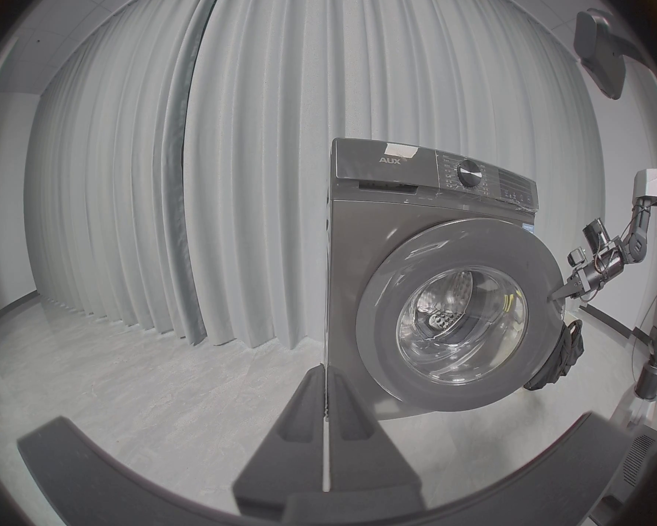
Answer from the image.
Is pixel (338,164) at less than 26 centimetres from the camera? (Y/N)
N

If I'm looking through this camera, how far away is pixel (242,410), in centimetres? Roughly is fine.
around 58 centimetres

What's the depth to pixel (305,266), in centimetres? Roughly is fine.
around 90 centimetres

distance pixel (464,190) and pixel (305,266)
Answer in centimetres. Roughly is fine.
around 70 centimetres

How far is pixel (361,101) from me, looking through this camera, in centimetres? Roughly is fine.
around 70 centimetres

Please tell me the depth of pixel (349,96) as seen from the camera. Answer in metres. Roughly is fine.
around 0.71 metres

